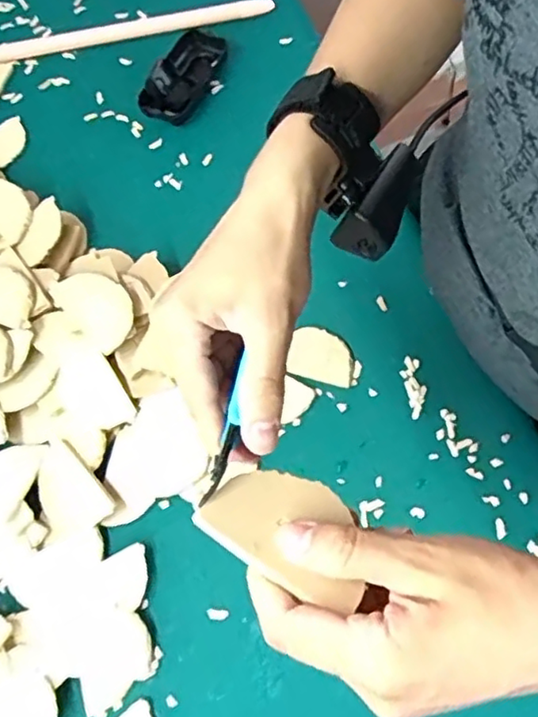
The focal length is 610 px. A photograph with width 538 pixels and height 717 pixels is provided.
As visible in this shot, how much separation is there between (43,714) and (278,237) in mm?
366

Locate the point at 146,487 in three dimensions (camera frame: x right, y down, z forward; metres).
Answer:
(-0.090, 0.094, 0.501)

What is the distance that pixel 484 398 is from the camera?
1.578 feet

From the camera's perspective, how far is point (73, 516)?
0.493 m

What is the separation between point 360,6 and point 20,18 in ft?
1.674

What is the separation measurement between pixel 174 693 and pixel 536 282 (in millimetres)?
373

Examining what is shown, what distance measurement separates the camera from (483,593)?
0.733 ft

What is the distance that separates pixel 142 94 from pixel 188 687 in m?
0.496

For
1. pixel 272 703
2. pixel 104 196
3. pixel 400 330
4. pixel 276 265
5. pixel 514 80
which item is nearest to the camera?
pixel 514 80

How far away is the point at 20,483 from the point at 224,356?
26.5 centimetres

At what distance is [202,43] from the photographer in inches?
23.56

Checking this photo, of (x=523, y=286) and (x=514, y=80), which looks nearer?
(x=514, y=80)

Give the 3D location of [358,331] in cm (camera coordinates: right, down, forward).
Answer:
(7.8, -2.6, 51.8)

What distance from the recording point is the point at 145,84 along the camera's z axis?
58.2 cm

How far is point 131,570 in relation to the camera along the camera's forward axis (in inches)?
18.86

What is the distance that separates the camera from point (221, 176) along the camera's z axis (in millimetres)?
581

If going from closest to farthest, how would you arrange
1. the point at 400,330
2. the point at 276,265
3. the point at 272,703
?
1. the point at 276,265
2. the point at 272,703
3. the point at 400,330

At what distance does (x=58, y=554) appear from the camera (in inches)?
19.20

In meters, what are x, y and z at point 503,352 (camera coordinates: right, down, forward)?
(0.152, -0.005, 0.385)

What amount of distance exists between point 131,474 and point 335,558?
295 millimetres

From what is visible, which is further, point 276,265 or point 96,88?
point 96,88

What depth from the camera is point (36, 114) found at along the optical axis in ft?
2.023

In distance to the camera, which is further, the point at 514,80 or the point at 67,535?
the point at 67,535
